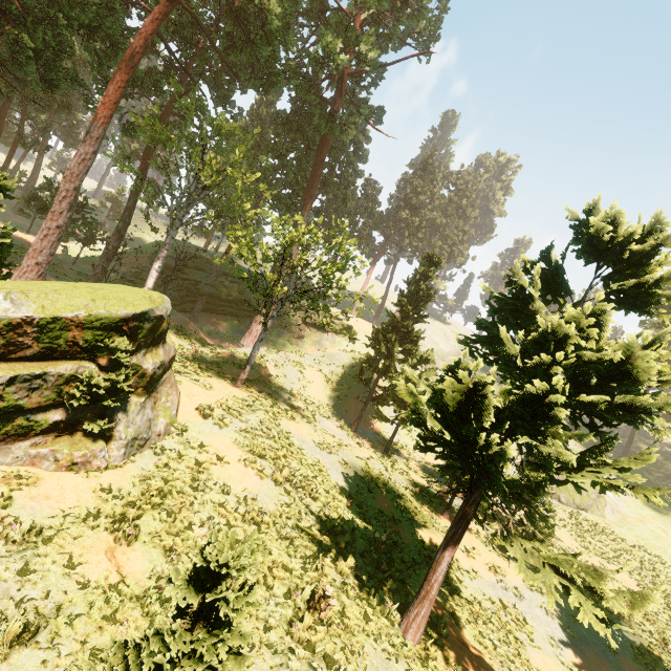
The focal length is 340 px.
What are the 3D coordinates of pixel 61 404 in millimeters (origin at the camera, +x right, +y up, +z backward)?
(-7316, -1833, -8953)

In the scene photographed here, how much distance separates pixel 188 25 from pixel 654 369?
35.0m

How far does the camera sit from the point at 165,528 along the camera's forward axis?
8.82m

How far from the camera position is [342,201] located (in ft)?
160

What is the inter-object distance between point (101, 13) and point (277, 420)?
26.8m

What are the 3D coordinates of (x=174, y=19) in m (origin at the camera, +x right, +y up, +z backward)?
(-12.74, 25.03, -26.56)

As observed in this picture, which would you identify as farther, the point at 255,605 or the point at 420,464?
the point at 420,464

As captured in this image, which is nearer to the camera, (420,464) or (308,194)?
(420,464)

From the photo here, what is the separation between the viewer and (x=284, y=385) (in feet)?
91.9

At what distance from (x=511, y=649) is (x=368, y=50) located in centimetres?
3454

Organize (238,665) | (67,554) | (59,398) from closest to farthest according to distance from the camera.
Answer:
1. (238,665)
2. (67,554)
3. (59,398)

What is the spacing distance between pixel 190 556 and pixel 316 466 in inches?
297

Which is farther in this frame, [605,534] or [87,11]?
[605,534]

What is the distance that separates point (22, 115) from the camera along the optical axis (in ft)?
121

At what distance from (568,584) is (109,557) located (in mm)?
10605

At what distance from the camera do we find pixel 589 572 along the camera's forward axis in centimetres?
787

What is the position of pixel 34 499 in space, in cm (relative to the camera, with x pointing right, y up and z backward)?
(-707, -385, -787)

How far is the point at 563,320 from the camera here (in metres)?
7.53

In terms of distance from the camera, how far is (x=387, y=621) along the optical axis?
372 inches

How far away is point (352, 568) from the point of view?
10.6 m

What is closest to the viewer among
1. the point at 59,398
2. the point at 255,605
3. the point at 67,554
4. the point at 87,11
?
the point at 255,605

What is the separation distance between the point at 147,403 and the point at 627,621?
26.4 metres

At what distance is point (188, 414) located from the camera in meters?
13.3
